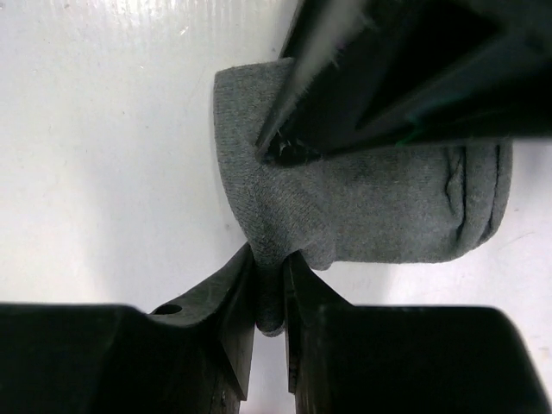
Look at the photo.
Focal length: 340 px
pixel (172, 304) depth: 7.9 centimeters.
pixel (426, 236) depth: 15.9 centimeters.
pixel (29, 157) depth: 13.6 centimeters.
